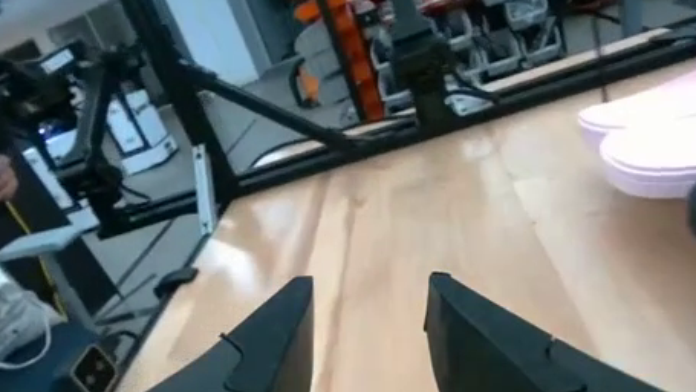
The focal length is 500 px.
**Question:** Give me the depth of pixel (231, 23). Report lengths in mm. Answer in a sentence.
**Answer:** From the lens, pixel (231, 23) is about 5186 millimeters away.

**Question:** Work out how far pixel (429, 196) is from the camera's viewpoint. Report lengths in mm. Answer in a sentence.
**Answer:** Relative to the camera, pixel (429, 196) sits at a depth of 601 millimeters.

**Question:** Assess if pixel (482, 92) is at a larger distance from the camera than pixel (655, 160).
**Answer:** Yes.

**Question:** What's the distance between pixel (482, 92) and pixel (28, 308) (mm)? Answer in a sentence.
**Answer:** Pixel (482, 92) and pixel (28, 308) are 1130 millimeters apart.

